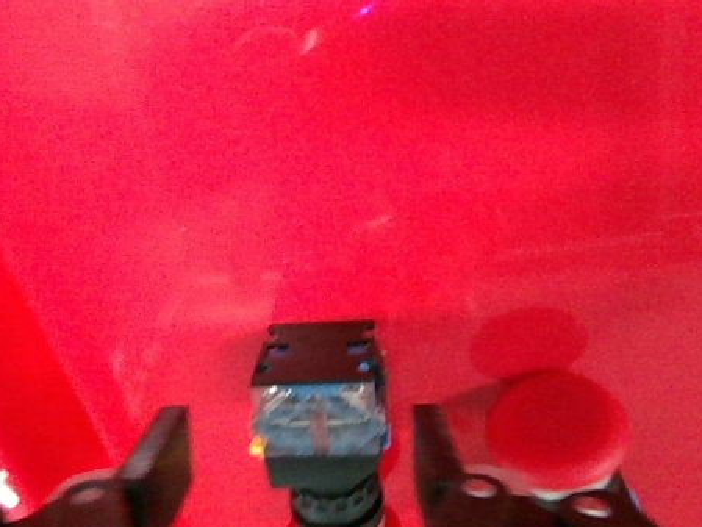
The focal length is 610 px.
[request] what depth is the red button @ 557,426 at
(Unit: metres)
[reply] 0.171 metres
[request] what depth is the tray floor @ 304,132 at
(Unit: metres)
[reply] 0.153 metres
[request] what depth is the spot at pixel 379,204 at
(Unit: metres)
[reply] 0.162 metres
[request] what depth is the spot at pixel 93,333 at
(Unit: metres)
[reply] 0.188 metres
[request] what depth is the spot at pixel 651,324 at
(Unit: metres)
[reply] 0.177 metres
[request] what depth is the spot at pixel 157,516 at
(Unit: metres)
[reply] 0.134 metres
